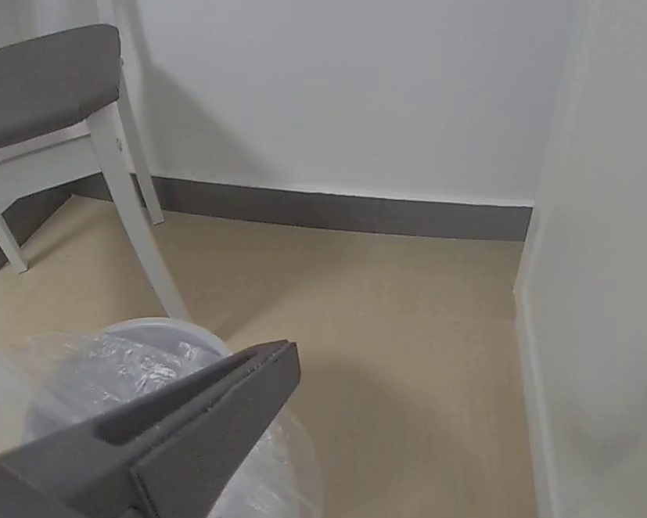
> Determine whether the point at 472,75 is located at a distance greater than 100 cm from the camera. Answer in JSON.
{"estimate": false}
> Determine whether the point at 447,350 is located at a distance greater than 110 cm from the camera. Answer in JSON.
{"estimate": false}
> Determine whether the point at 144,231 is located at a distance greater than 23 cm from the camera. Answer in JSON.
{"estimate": true}
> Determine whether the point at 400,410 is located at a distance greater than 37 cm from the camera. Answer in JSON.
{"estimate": true}
